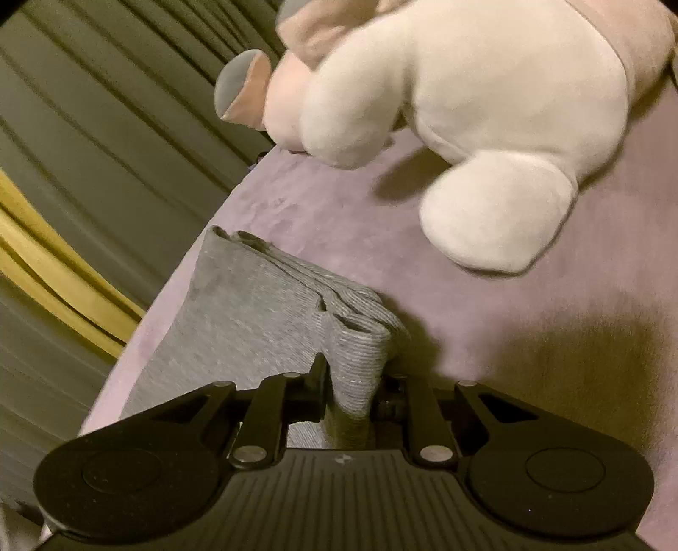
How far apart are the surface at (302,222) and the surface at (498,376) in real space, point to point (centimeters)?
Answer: 21.0
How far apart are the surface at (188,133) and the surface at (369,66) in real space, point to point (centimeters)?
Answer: 105.9
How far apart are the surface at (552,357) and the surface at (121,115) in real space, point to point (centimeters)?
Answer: 118.2
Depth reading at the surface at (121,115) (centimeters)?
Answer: 71.8
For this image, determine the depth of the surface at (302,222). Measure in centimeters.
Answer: 26.9
